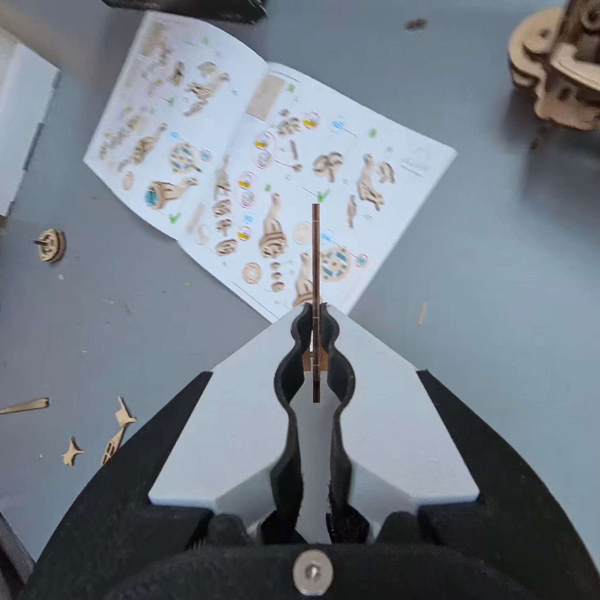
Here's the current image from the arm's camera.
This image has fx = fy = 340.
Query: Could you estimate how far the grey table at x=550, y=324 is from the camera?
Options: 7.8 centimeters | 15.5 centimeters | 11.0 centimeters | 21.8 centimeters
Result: 15.5 centimeters
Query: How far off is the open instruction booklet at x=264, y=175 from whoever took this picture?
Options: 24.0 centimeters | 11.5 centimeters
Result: 24.0 centimeters
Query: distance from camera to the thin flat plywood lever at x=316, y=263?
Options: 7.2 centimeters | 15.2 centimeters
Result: 15.2 centimeters
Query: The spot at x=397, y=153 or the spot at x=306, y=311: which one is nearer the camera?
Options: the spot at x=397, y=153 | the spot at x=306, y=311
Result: the spot at x=306, y=311
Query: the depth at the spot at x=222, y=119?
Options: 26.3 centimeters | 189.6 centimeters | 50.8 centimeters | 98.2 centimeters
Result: 26.3 centimeters
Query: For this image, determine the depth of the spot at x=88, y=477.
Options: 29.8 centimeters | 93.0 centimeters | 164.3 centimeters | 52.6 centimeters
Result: 29.8 centimeters
